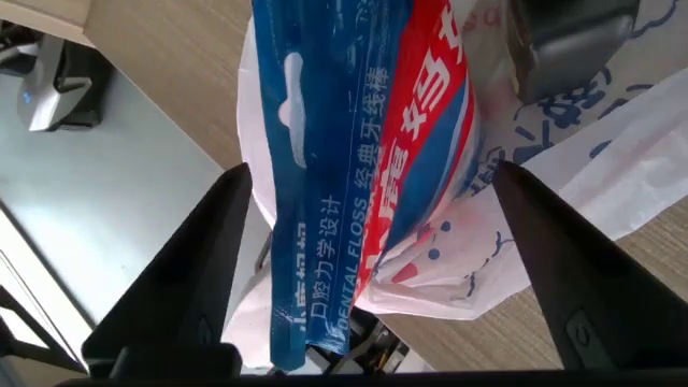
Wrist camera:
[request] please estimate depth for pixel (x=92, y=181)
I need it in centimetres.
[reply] approximately 154.5 cm
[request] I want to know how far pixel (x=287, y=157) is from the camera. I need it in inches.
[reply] approximately 4.0 in
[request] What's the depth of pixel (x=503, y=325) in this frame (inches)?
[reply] approximately 8.1 in
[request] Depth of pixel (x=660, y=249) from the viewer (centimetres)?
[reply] approximately 17.4 cm
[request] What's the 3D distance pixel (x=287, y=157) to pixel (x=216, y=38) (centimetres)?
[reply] approximately 25.0 cm
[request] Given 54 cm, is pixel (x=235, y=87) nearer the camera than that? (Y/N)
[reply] Y
